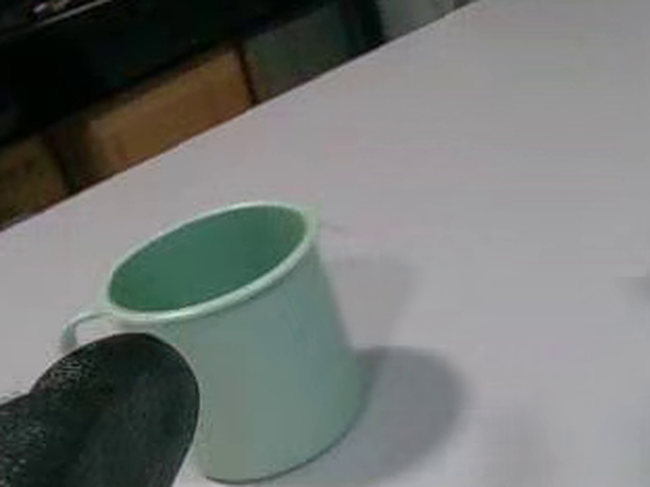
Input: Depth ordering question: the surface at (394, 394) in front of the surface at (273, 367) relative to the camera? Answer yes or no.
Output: No
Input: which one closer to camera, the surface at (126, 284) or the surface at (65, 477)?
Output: surface at (65, 477)
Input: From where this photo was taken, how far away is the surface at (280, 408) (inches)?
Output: 11.4
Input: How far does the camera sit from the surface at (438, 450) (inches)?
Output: 11.6
